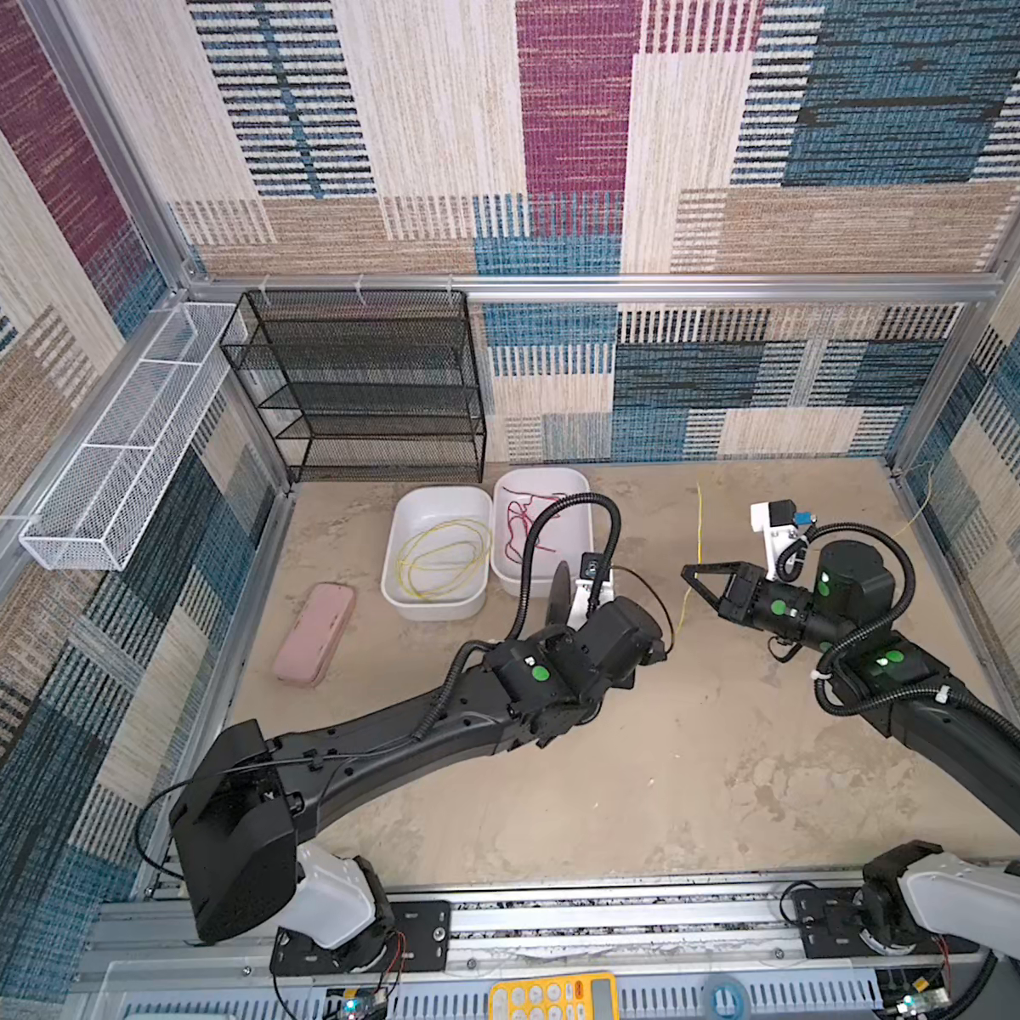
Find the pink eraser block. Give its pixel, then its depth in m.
(307, 651), 0.955 m
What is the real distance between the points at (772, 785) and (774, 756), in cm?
4.1
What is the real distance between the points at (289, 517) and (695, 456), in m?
0.779
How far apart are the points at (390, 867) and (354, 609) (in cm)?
39.5
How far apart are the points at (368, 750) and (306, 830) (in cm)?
6.2
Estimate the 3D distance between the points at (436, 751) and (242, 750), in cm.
13.4
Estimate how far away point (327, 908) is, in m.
0.568
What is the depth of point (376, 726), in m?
0.477
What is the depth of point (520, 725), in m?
0.528
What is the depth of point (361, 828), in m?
0.825
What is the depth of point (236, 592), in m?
1.096
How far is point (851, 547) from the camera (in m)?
0.632
